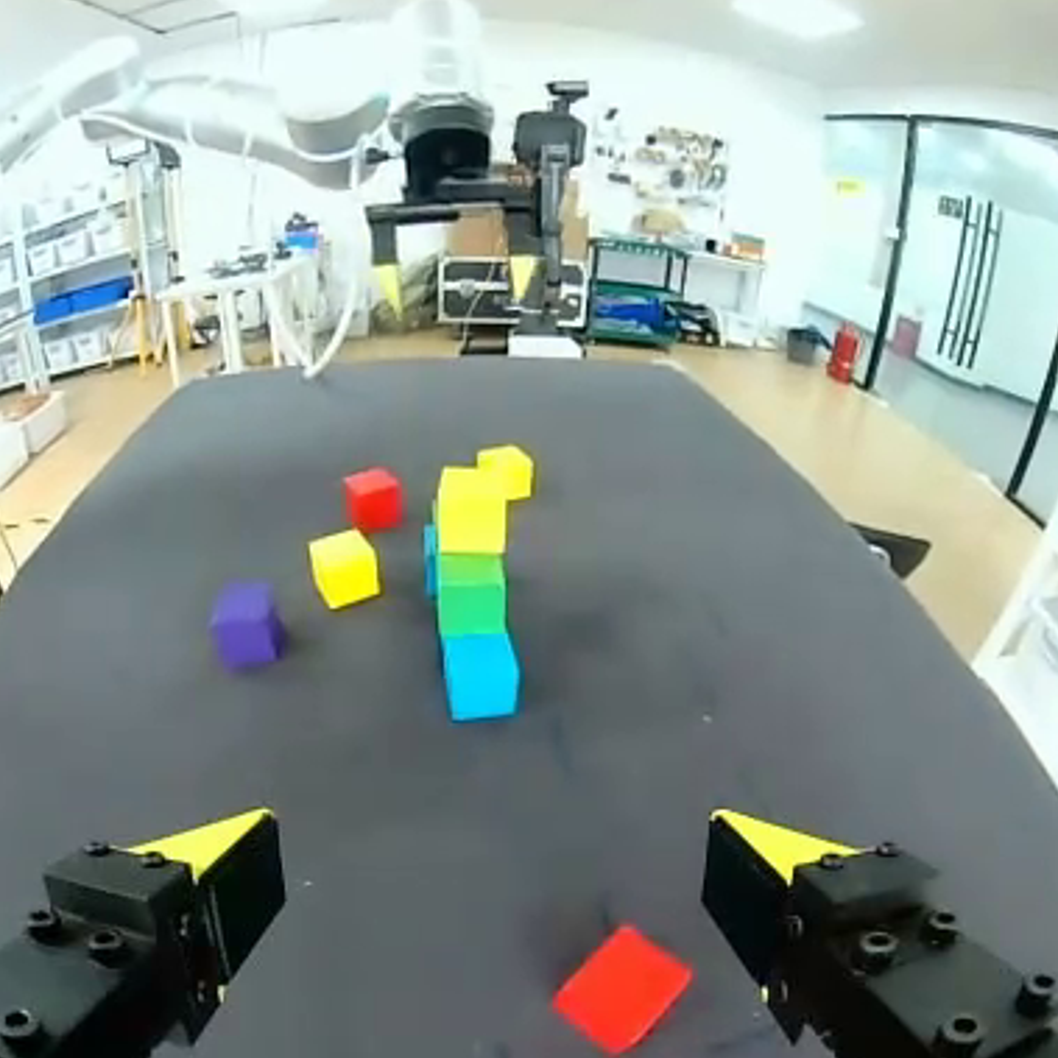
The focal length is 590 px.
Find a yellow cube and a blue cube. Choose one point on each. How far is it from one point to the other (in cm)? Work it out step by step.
Yellow cube: pixel (344, 562), depth ~ 31.6 cm
Blue cube: pixel (481, 668), depth ~ 26.1 cm
Offset across the image ~ 9.5 cm
Depth offset = 31.6 - 26.1 = 5.5 cm
Distance = sqrt(offset across the image**2 + depth offset**2) = sqrt(9.5**2 + 5.5**2) = 11.0 cm
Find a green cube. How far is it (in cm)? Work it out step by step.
Pixel: (470, 579)
Edge pixels: (470, 556), (470, 635)
Size in the image = 635 - 556 = 79 px
Physical size ~ 3.6 cm
Depth = focal length * physical size / size in the image = 590 * 3.6 / 79 = 26.9 cm
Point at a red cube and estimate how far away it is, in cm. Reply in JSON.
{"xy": [375, 495], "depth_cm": 38.0}
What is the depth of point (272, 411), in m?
0.57
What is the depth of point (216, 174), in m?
2.77
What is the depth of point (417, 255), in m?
3.60
